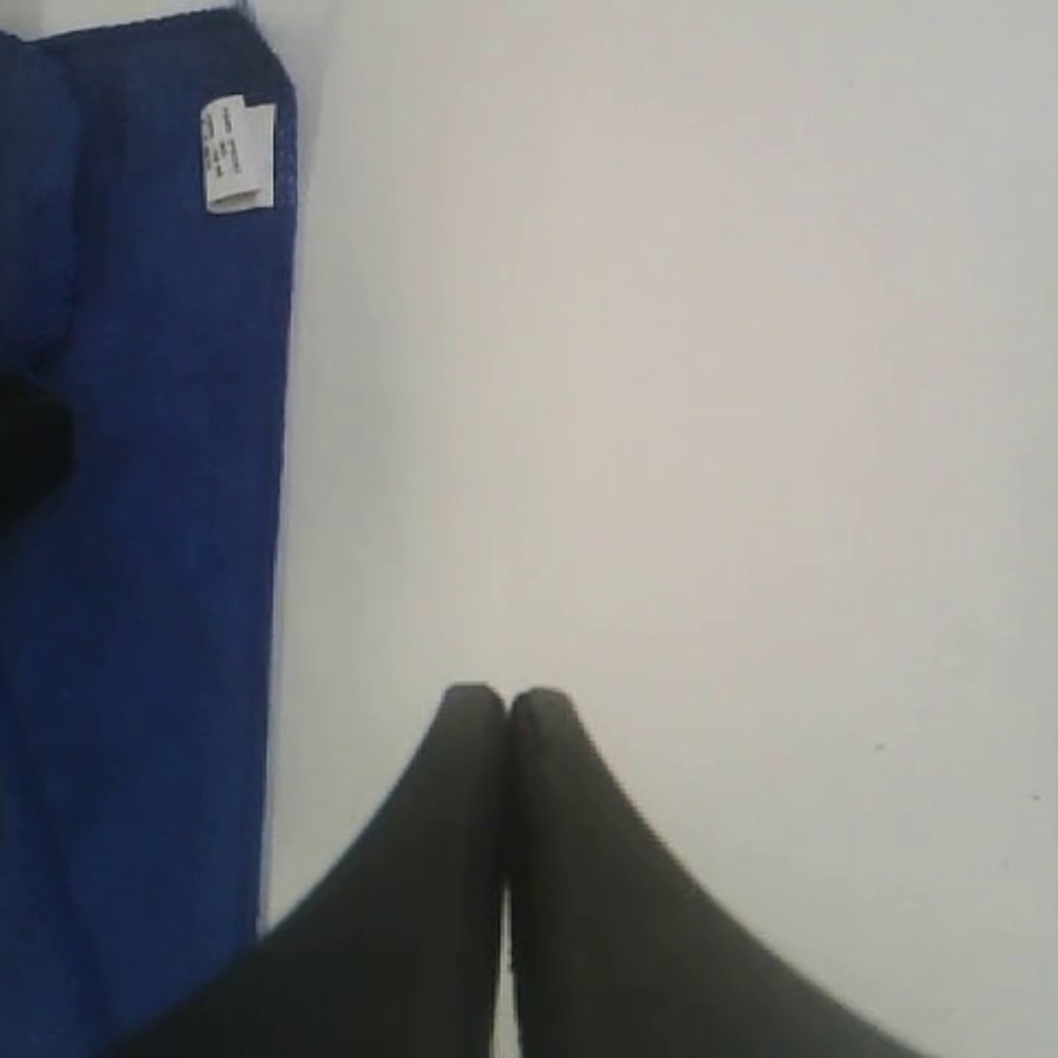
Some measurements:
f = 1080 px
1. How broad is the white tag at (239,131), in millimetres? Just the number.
18
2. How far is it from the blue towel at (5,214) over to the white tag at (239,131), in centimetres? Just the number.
6.5
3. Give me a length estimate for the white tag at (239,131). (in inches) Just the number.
1.2
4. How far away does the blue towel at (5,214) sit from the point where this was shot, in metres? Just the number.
0.283
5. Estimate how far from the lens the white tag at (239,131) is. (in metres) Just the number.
0.276
